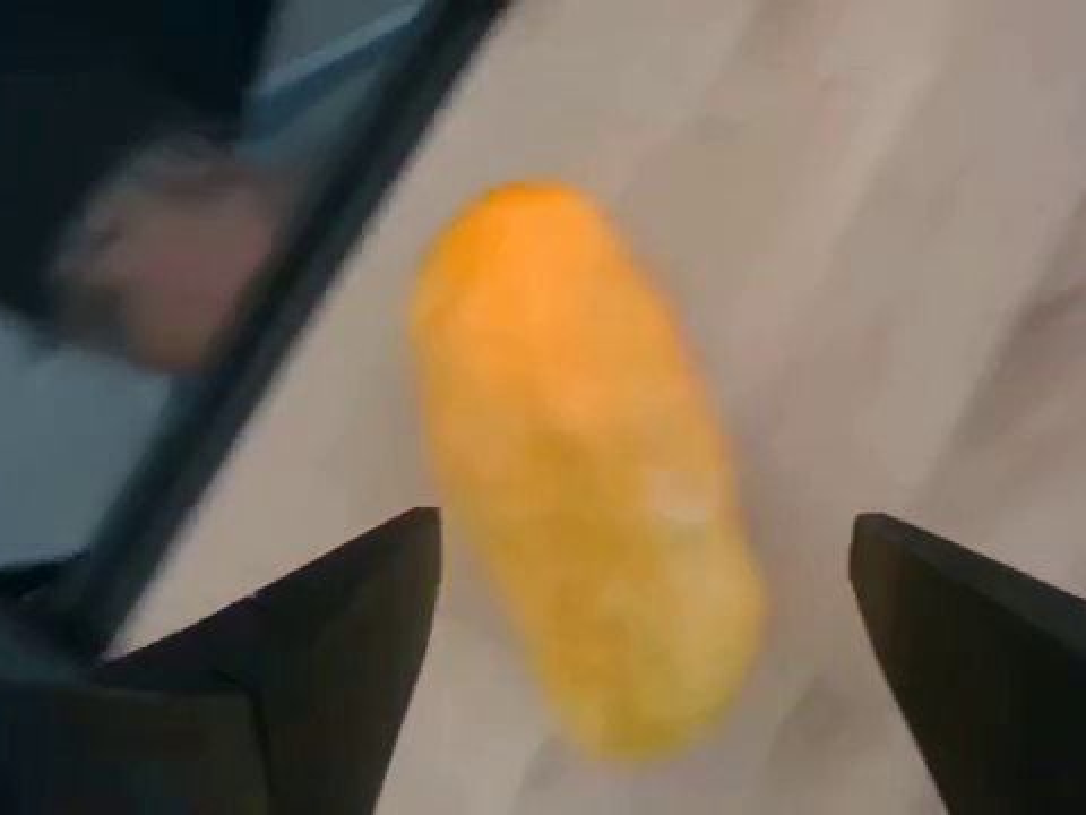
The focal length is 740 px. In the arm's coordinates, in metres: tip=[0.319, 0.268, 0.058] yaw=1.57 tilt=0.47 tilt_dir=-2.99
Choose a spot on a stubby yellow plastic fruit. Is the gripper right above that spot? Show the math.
Stubby yellow plastic fruit: at (587, 462)
Spot straight below the gripper: (657, 519)
Error right in the picture ~ -0.013 m
Error up in the picture ~ 0.012 m
Picture right, in the arm's axes = (cos(yaw), sin(yaw)) = (cos(1.57), sin(1.57)) = (0.001, 1.000)
Picture up, in the arm's axes = (-sin(yaw), cos(yaw)) = (-1.000, 0.001)
Move = error right * picture right + error up * picture up = -0.013 * (0.001, 1.000) + 0.012 * (-1.000, 0.001) = (-0.012, -0.013) m
Target = tip + move = (0.319, 0.268) + (-0.012, -0.013) = (0.307, 0.255) m
Distance to move = sqrt((-0.012)**2 + (-0.013)**2) = 0.018 m
Lined up (within 0.02 m)? 0.018 < 0.02, so yes
